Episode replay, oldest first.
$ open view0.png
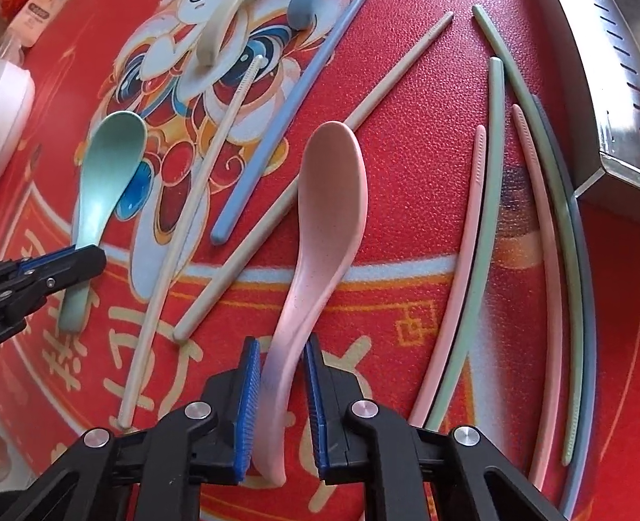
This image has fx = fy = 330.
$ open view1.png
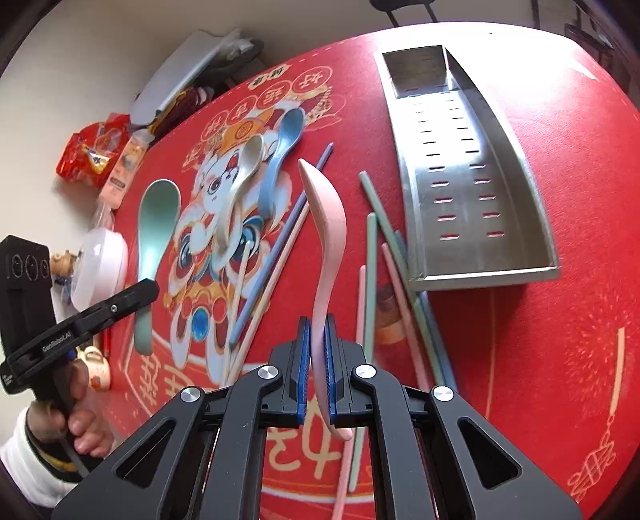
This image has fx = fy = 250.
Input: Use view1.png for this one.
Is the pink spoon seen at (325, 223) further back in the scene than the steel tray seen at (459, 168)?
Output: no
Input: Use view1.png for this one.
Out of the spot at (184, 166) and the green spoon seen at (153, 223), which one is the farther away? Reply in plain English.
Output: Probably the spot at (184, 166).
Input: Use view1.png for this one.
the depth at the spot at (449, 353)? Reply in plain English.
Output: About 141 mm from the camera.
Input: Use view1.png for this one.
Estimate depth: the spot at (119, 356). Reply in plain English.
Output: The spot at (119, 356) sits about 350 mm away.
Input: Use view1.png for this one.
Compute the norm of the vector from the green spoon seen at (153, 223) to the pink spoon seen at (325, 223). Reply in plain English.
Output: Estimated: 154 mm.
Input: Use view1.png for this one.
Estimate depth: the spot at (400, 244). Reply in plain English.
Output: I'd estimate 175 mm.
